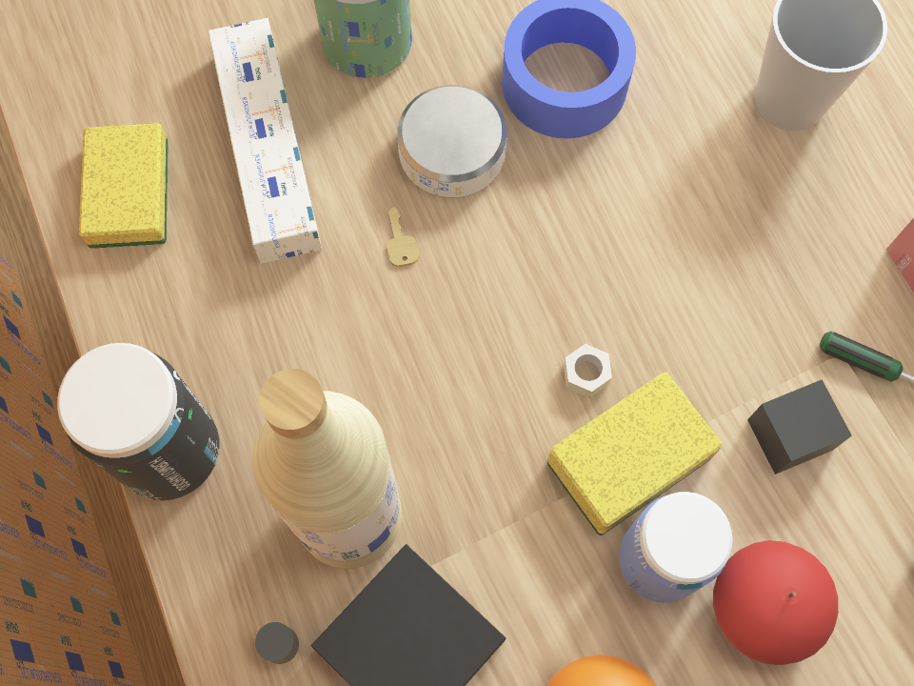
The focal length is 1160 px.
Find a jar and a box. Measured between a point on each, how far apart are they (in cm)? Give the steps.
Jar: pixel (138, 421), depth: about 70.8 cm
Box: pixel (264, 141), depth: about 88.4 cm
Offset in the image plane: about 20.8 cm
Depth offset = 88.4 - 70.8 = 17.6 cm
Distance = sqrt(offset in the image plane^2 + depth offset^2) = sqrt(20.8^2 + 17.6^2) = 27.2 cm
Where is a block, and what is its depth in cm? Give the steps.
Pixel: (799, 426)
Opposite edges: (761, 445), (836, 407)
Span in pixels = sqrt((836 - 761)^2 + (445 - 407)^2) = 84 px
True span: about 5.9 cm
Depth = focal length * true span / span in pixels = 1160 * 5.9 / 84 = 81.5 cm
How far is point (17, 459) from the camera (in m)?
1.444
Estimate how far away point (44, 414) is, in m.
1.665
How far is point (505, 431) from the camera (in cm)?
84.8
